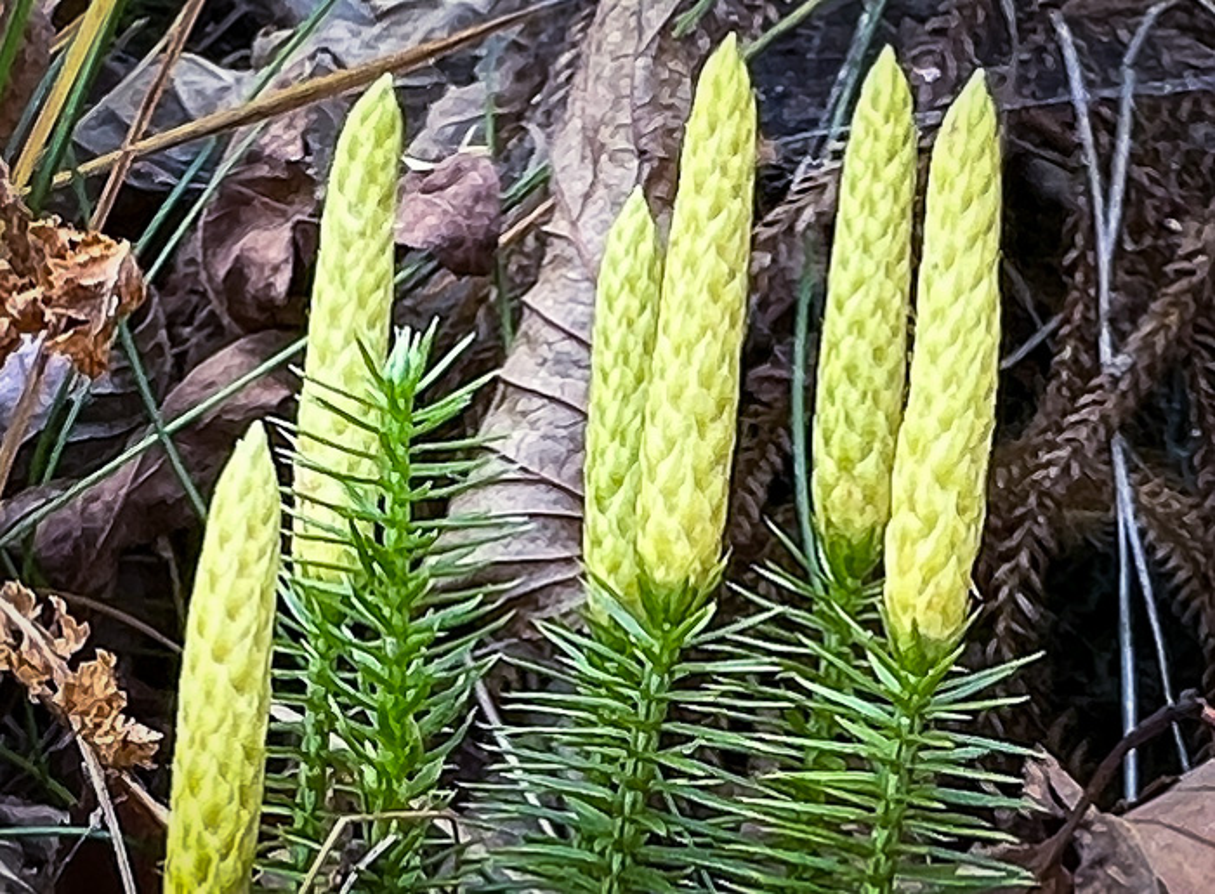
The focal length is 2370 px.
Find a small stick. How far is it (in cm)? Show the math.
Pixel: (1111, 768)
Endpoints: (1031, 868), (1195, 691)
Size in the image = √((1195 - 1031)² + (868 - 691)²) = 241 px
Real size ≈ 1.6 cm
Distance = focal length · real size / size in the image = 2370 · 1.6 / 241 = 15.7 cm
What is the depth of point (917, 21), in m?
0.210
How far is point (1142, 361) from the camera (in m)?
0.188
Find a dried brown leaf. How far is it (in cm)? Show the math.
Pixel: (153, 481)
Endpoints: (56, 582), (285, 335)
Size in the image = √((285 - 56)² + (582 - 335)²) = 337 px
Real size ≈ 2.7 cm
Distance = focal length · real size / size in the image = 2370 · 2.7 / 337 = 19.0 cm
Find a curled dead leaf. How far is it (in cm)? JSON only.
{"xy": [453, 212], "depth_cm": 19.7}
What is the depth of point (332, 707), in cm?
14.2
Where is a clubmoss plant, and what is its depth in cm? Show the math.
Pixel: (342, 393)
Endpoints: (301, 830), (379, 80)
Size in the image = √((379 - 301)² + (830 - 80)²) = 754 px
Real size ≈ 4.5 cm
Distance = focal length · real size / size in the image = 2370 · 4.5 / 754 = 14.1 cm
